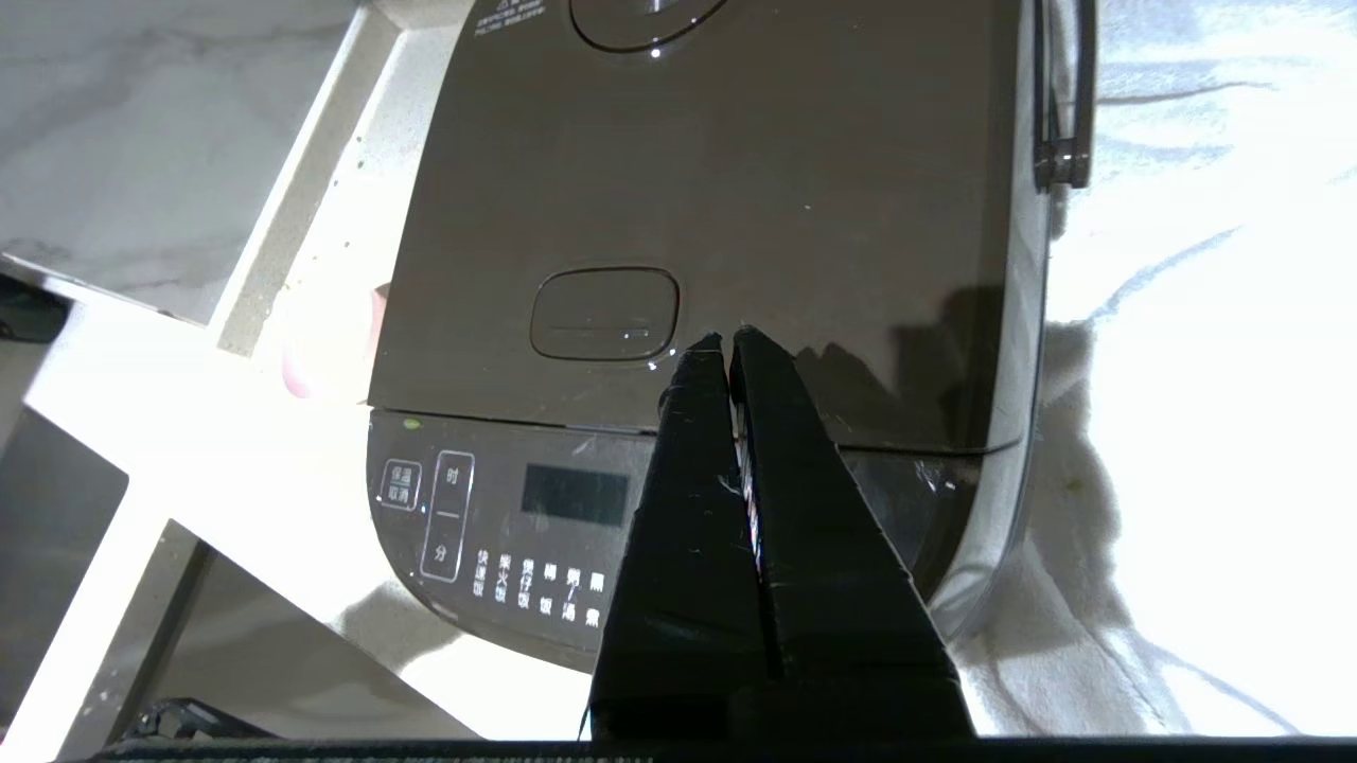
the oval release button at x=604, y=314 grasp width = 3 cm
